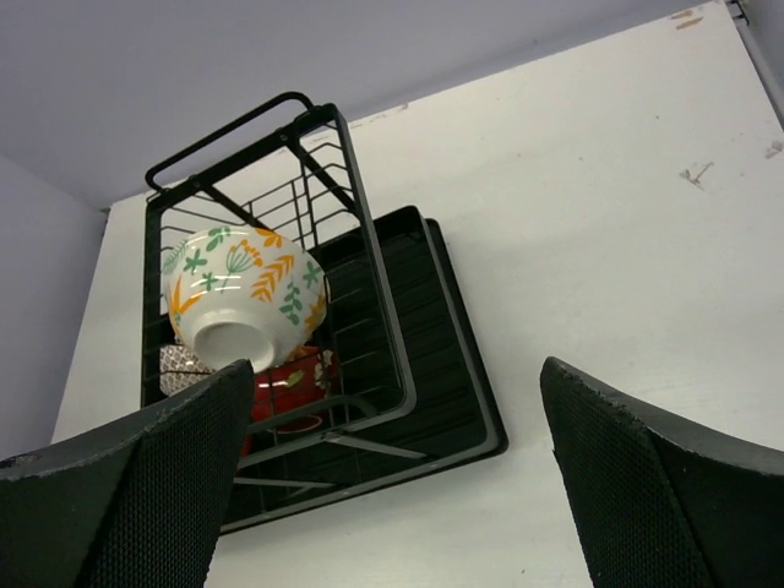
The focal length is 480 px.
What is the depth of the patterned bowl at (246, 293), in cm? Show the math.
Physical size ≈ 10.3 cm
Opposite edges: (167, 299), (326, 299)
Size in pixels = 326 - 167 = 159 px
Distance = focal length * physical size / size in pixels = 480 * 10.3 / 159 = 31.1 cm
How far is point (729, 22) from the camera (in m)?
0.60
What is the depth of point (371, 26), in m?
0.66
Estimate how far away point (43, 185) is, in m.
0.92
